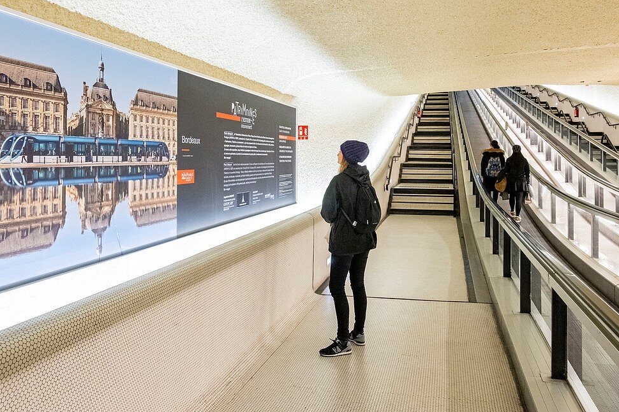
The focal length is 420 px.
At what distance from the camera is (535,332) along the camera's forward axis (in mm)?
2811

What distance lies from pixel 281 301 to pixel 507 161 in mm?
5462

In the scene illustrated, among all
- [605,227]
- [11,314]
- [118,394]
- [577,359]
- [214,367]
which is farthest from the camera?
[605,227]

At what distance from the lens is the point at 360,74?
15.0 feet

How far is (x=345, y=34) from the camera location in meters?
3.07

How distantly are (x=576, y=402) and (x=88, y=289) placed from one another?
2.24 metres

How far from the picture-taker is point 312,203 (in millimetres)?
4666

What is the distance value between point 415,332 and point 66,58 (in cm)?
297

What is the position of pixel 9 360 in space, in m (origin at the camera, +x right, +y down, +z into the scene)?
(-0.85, 0.44, 1.17)

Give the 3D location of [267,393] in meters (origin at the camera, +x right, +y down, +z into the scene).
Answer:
(-0.25, 1.10, 2.47)

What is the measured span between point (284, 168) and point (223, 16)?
1.55m

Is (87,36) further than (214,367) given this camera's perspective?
No

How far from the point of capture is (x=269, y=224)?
11.4 ft

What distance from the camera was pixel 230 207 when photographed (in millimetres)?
2792

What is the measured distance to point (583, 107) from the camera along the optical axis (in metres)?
14.0

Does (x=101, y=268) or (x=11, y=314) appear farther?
(x=101, y=268)

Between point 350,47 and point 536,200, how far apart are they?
5735 mm

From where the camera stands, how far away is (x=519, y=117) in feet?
45.4

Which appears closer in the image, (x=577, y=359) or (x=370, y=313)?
(x=577, y=359)

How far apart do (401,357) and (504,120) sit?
534 inches

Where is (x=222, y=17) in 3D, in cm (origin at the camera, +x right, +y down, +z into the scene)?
(-49, -106, 234)

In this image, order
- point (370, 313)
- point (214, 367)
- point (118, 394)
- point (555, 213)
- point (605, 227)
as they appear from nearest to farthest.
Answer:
point (118, 394)
point (214, 367)
point (370, 313)
point (605, 227)
point (555, 213)

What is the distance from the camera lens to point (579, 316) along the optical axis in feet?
5.43
